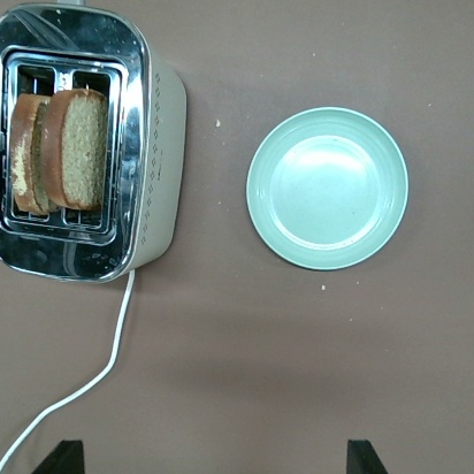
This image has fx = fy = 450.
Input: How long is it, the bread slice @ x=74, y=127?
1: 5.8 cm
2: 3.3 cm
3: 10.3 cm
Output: 3
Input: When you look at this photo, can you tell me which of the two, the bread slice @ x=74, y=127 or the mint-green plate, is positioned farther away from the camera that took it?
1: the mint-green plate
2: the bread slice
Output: 1
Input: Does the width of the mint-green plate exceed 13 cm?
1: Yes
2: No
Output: 1
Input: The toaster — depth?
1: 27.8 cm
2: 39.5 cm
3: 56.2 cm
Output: 2
